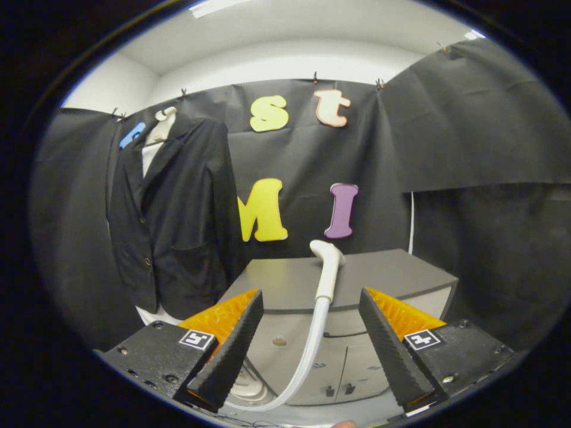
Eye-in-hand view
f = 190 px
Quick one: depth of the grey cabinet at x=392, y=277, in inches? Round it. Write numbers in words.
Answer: Sixteen inches.
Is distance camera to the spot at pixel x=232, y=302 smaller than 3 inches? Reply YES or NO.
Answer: NO.
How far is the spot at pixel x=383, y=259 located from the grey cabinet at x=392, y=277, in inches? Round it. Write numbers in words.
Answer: Six inches.
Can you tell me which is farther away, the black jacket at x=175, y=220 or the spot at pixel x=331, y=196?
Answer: The spot at pixel x=331, y=196.
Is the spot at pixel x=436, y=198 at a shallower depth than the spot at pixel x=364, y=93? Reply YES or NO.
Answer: YES.
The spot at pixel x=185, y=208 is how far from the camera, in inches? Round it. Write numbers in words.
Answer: Sixteen inches.
